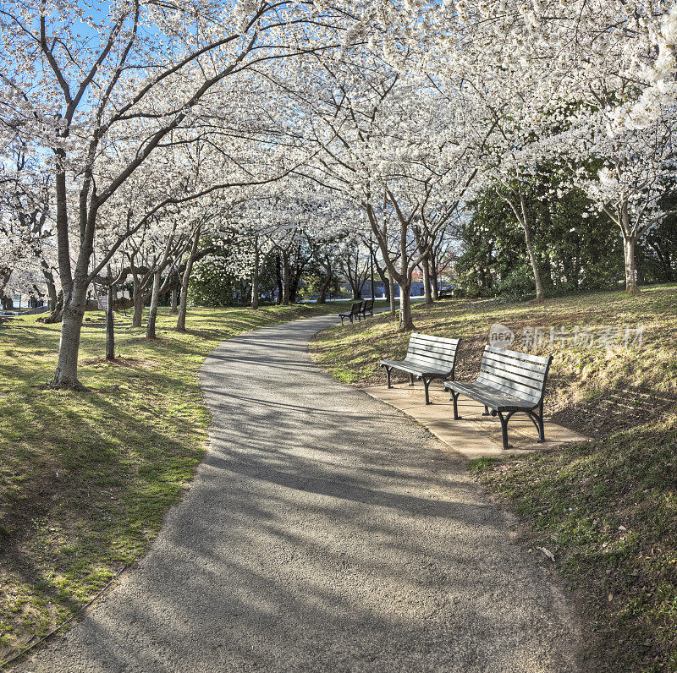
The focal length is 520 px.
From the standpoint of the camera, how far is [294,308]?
33094mm

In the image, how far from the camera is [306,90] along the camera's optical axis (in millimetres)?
11188

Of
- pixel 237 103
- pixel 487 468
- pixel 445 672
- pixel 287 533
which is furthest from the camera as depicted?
pixel 237 103

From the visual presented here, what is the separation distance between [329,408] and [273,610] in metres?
4.70

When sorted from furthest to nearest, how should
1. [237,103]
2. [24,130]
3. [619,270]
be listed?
[619,270], [237,103], [24,130]

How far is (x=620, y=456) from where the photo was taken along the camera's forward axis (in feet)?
13.9

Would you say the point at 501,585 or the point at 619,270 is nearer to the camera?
the point at 501,585

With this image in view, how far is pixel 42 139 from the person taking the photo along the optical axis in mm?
7188

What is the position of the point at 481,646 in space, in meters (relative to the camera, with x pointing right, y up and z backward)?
(0.73, -1.59, -2.67)

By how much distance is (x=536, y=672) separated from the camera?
2494mm

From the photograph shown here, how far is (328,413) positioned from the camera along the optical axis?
736 cm

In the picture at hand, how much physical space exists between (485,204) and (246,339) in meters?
11.6

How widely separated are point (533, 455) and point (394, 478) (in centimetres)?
139

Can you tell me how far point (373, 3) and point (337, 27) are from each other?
116 centimetres

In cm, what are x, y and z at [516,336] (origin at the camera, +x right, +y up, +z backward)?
(344, -1, -1005)

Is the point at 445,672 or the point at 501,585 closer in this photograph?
the point at 445,672

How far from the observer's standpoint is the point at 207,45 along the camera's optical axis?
771 centimetres

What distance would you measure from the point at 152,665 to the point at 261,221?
26.3 metres

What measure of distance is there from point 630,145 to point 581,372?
417 inches

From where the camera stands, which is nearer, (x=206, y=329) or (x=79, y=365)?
(x=79, y=365)

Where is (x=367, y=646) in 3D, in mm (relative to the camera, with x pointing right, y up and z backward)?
(150, -1595, -2678)

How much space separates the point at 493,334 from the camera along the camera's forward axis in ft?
35.0

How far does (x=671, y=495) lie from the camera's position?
3494mm
